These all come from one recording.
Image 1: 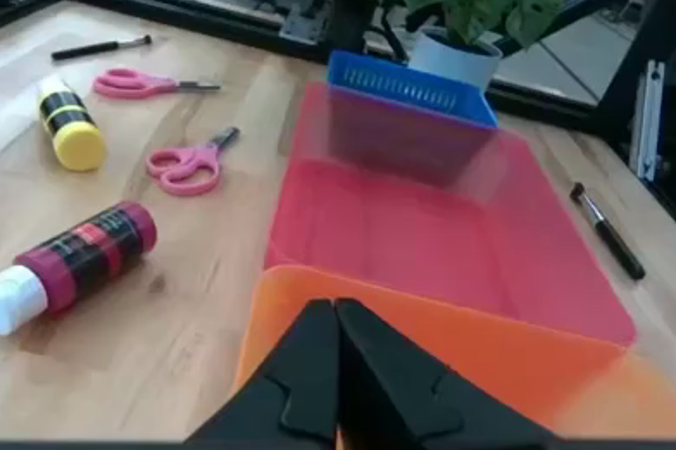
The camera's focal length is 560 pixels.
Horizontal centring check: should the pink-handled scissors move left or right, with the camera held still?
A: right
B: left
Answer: A
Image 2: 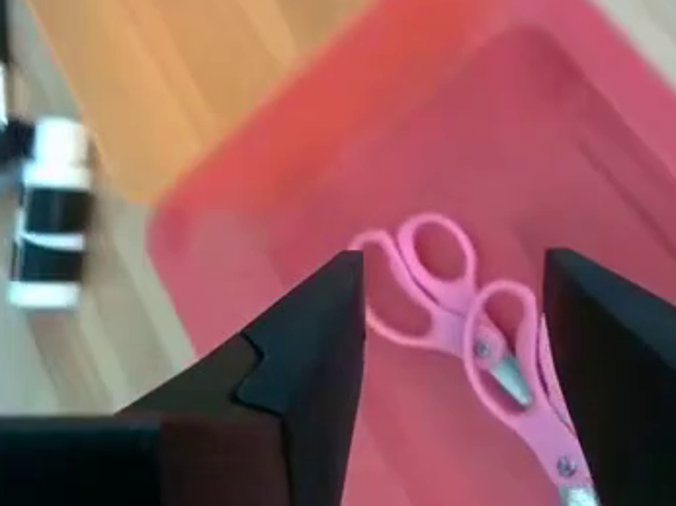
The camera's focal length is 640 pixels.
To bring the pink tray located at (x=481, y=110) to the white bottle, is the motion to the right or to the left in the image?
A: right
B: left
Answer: B
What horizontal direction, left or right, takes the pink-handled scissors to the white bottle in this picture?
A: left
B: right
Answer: A
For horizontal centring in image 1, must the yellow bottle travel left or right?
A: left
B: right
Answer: B
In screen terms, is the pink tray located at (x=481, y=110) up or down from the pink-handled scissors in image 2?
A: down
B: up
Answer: B
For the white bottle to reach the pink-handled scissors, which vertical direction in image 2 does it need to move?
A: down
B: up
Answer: A
